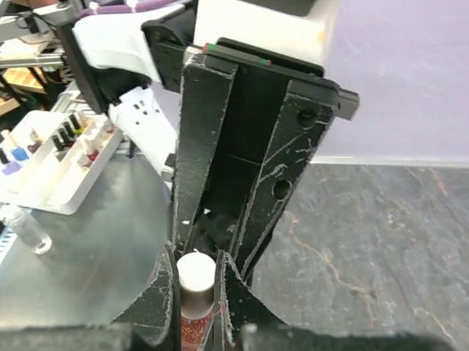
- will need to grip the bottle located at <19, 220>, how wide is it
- 1.6 inches
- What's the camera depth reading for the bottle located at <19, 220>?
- 23.7 inches
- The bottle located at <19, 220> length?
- 4.5 inches
